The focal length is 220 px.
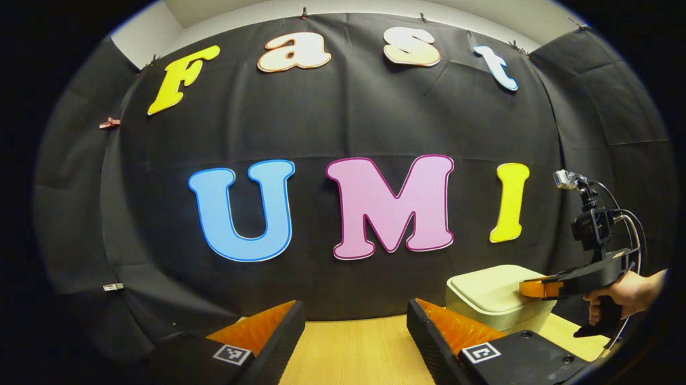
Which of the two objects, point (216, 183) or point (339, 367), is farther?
point (216, 183)

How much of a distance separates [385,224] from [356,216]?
0.08 m

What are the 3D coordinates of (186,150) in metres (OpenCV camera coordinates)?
(-0.504, -0.165, 0.555)

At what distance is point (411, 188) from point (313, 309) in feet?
1.75

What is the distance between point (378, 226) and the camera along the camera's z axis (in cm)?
55.9

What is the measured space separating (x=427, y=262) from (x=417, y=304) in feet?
1.68

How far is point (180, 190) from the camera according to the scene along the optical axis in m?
0.55

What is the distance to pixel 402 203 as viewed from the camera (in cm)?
55.9

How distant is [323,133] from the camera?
0.56 metres

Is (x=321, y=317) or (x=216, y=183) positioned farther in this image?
(x=321, y=317)

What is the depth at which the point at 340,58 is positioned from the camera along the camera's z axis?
1.898 ft

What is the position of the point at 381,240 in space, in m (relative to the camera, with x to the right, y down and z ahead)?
(0.104, 0.147, 0.561)

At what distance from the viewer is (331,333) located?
56.2cm

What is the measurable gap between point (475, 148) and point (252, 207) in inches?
27.09

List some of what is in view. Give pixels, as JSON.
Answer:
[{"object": "plain pale wall", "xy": [352, 3]}, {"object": "bare light-wood desktop", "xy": [350, 377]}]

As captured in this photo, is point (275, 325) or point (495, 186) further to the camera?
point (495, 186)

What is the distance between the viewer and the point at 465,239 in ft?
1.87

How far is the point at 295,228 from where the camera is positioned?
1.836 feet
